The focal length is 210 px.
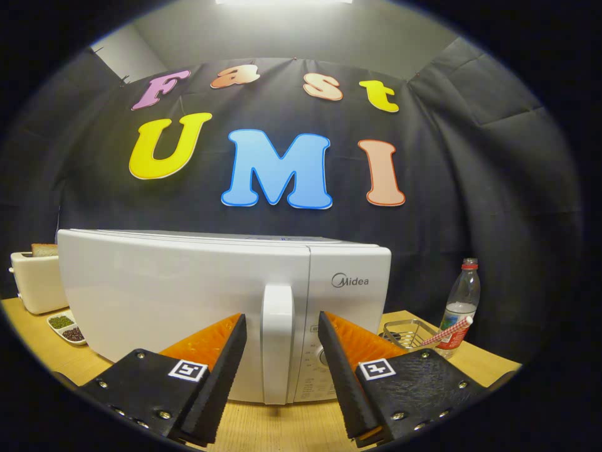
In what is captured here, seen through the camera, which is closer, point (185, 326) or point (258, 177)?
point (185, 326)

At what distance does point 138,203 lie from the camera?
0.525 m

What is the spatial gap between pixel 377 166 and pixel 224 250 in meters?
0.665

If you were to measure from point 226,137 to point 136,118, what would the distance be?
0.536 meters

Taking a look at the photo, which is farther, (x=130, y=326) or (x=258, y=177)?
(x=258, y=177)

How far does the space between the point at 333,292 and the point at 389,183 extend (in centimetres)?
62.4

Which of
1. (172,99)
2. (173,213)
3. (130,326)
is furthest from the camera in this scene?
(172,99)

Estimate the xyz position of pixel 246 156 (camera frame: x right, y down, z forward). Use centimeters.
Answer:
(-16.7, -25.5, 59.9)

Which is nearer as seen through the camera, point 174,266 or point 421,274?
point 174,266

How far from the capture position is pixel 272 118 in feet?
2.099

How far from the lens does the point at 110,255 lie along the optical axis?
0.131 metres

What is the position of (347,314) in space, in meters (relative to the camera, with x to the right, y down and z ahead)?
(0.039, 0.082, 0.151)

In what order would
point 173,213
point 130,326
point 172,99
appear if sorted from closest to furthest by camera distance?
point 130,326, point 173,213, point 172,99

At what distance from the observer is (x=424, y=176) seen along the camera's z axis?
2.222 ft

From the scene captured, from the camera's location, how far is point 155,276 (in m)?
0.136

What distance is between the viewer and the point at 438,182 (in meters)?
0.672

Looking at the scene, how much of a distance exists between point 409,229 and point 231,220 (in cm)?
57.4

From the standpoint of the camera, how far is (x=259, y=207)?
580 millimetres

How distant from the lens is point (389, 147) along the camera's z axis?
0.690 meters

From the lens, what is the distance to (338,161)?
25.28 inches

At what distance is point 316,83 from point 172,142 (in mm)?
679

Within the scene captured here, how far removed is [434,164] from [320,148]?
0.488 meters

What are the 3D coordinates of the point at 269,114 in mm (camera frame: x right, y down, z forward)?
(-104, -467, 642)
